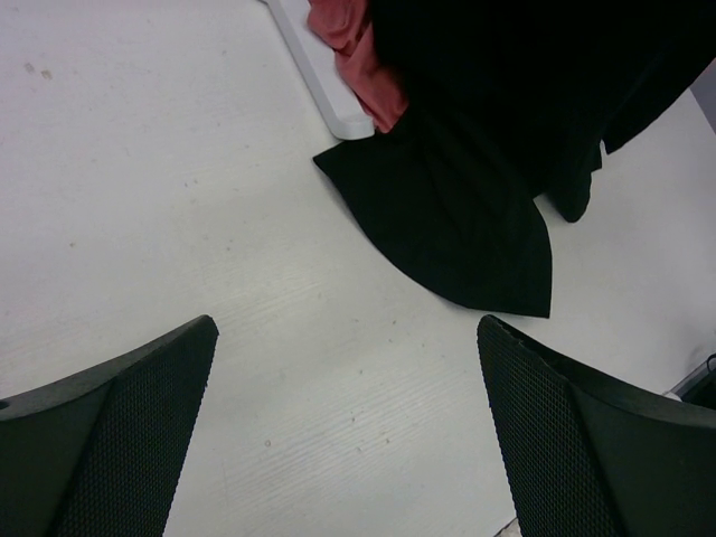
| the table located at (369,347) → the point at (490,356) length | 8.9 in. |
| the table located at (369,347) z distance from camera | 13.9 in. |
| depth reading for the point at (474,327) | 15.5 in. |
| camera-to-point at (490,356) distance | 5.1 in. |
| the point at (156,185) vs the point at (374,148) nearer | The point at (156,185). |
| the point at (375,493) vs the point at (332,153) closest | The point at (375,493). |
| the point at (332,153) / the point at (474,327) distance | 7.8 in. |
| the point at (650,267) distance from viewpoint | 20.0 in. |
